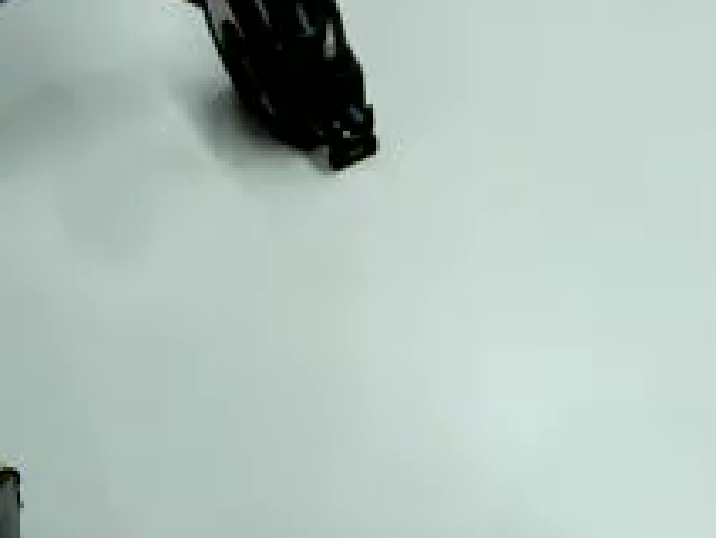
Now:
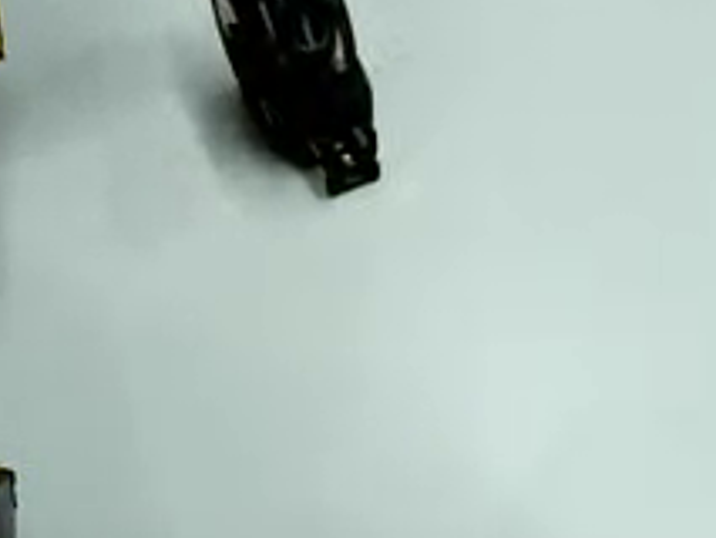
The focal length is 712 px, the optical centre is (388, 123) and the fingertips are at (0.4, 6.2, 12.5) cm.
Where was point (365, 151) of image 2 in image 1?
[363, 127]
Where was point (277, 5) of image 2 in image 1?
out of view
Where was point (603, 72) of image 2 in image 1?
[571, 43]
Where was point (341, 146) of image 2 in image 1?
[339, 124]
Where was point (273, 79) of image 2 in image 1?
[271, 68]
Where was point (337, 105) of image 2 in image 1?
[333, 86]
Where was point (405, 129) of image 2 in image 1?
[395, 111]
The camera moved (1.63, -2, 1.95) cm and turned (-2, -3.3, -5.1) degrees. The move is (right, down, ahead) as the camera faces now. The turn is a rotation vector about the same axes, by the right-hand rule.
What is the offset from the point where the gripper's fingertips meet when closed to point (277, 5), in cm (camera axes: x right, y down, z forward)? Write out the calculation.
Match in image 1: out of view, so can't triangulate
Depth by eye ≈ 27.9 cm
Right of the camera = (x - centre x) · depth / focal length = (277 - 388) · 27.9 / 712 = -4.3 cm
Down from the camera = (y - centre y) · depth / focal length = (5 - 123) · 27.9 / 712 = -4.6 cm
From the fingertips = (right, down, depth) - fingertips = (-4.3, -4.6, 27.9) - (0.4, 6.2, 12.5) = (-4.7, -10.8, 15.4) cm
Is that point where the fingertips would close? no
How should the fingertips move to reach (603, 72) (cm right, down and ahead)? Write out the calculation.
Match in image 1: (571, 43)
Lens distortion: small
With the camera's turn undone = (571, 43) rotated by (2, 3.3, 5.1) degrees = (624, 35)
Shift in y = 35 - 72 = -37 px
Pixels from centre = 35 - 123 = -88 px
Depth = (focal length · move down - pixels from centre · move ahead) / shift = (712 · (-2) - (-88) · 1.95) / (-37) = (-1424 - (-171.6)) / (-37) = -1252.4 / (-37) = 33.8 cm
Right of the camera ≈ 10.5 cm
Down from the camera ≈ -2.5 cm
From the fingertips = (right, down, depth) - fingertips = (10.5, -2.5, 33.8) - (0.4, 6.2, 12.5) = (10.1, -8.7, 21.3) cm
Is that point where the fingertips would close? no
